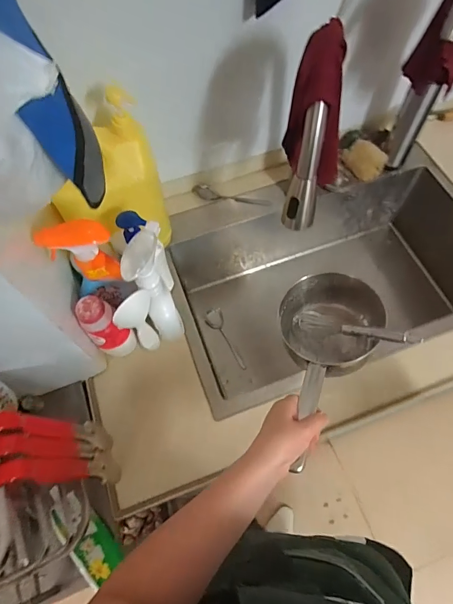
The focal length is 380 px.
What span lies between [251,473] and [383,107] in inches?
32.54

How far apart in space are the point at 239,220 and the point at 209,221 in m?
0.075

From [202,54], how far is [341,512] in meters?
1.450

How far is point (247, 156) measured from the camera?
0.819 m

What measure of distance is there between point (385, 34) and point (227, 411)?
0.735 meters

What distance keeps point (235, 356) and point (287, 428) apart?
46.9 centimetres

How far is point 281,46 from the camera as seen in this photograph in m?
0.649

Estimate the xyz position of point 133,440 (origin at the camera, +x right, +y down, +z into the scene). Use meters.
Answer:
(-0.155, 0.230, 0.628)

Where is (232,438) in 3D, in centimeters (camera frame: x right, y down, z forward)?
(1.0, 22.7, 62.6)

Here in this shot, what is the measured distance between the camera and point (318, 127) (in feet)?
1.586

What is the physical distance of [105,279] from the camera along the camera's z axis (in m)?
0.592

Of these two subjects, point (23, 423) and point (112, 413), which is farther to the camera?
point (112, 413)

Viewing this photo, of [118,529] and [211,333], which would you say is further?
[211,333]

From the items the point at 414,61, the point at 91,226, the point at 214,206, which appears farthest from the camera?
the point at 214,206

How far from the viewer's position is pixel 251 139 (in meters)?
0.788

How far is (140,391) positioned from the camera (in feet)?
2.143

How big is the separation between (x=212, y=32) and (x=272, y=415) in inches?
32.34

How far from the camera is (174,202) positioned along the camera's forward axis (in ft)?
2.789

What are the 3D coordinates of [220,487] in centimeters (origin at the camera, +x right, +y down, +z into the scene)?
(-0.7, 19.5, 39.9)

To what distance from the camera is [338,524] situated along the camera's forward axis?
1.303 meters

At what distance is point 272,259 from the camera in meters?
1.004

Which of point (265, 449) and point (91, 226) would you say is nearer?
point (265, 449)

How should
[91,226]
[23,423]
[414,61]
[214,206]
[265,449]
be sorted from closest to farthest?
[23,423]
[265,449]
[91,226]
[414,61]
[214,206]
